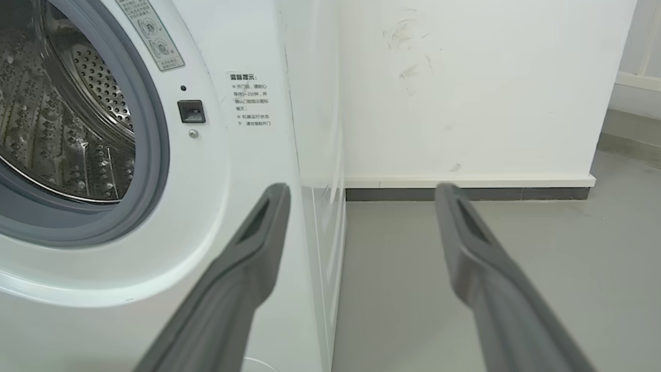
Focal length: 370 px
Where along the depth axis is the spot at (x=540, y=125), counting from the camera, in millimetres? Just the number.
923

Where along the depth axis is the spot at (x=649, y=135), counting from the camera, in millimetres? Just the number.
1223

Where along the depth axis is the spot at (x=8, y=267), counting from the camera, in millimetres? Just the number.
505

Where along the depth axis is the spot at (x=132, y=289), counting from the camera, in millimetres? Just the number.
490

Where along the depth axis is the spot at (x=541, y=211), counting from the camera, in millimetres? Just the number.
972

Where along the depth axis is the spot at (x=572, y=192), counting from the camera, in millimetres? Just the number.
996

